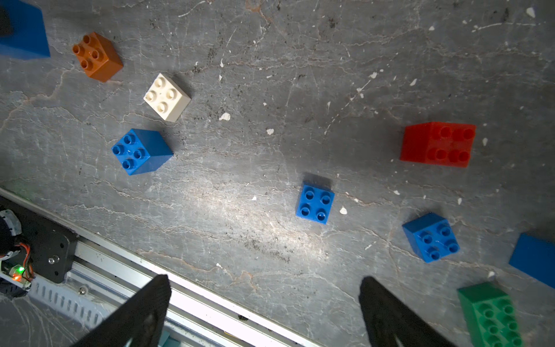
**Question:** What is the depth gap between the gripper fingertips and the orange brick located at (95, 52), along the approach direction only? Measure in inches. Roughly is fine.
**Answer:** About 7 inches along the axis.

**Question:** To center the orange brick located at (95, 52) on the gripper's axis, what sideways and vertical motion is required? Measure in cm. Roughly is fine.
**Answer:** Move the gripper 18 centimeters left and 10 centimeters up.

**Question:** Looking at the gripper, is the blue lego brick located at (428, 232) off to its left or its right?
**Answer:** Right, judging by the image.

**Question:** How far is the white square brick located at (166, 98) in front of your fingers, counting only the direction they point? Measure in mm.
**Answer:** 142 millimeters forward.

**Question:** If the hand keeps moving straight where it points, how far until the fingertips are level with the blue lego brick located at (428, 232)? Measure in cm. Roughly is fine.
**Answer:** Roughly 8 centimeters ahead of the tips.

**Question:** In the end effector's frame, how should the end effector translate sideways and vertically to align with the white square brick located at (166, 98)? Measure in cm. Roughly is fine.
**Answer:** It's 10 centimeters left and 6 centimeters up.

